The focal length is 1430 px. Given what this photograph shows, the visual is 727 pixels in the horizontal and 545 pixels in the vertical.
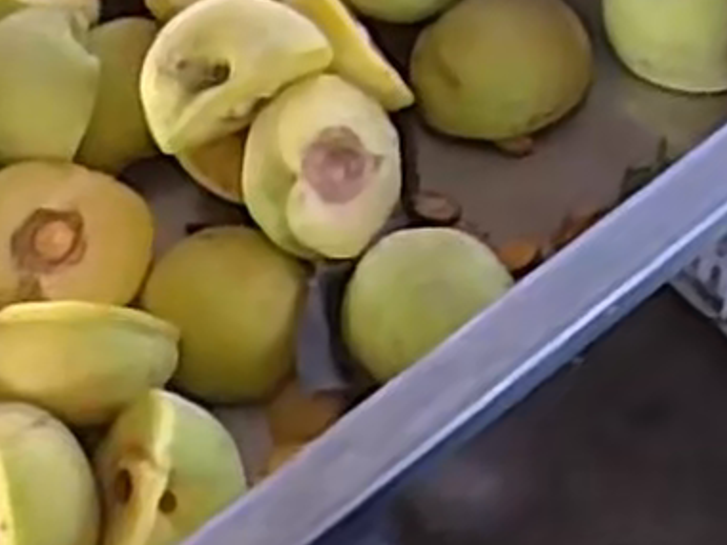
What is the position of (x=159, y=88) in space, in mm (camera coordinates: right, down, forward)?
(-60, -55, 424)

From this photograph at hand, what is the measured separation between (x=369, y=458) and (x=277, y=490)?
2.5cm

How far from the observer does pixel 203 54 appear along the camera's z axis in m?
0.421

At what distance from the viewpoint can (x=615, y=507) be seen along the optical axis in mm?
857

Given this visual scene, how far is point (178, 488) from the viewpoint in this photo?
390mm

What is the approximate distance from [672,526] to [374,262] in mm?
470

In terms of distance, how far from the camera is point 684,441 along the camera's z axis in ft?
2.862

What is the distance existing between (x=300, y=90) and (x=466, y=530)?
46.9cm

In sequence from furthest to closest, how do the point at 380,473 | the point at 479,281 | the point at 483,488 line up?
the point at 483,488 > the point at 479,281 > the point at 380,473

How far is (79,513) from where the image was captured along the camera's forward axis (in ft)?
1.294

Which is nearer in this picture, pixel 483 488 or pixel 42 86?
pixel 42 86

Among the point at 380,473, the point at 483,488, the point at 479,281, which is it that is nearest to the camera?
the point at 380,473

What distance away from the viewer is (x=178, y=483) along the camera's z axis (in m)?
0.390

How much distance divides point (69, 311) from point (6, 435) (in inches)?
1.63

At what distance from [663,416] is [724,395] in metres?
0.041

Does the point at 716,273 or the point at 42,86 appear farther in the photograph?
the point at 716,273

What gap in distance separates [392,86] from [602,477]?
45.6 centimetres

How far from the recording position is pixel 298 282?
1.452ft

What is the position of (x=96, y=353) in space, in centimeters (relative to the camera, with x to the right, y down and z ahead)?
(-7.6, 2.3, 41.1)

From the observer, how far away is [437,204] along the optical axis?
1.581 ft

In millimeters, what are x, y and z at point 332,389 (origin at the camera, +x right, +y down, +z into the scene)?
(-9, 35, 431)

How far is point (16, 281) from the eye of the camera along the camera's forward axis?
17.40 inches
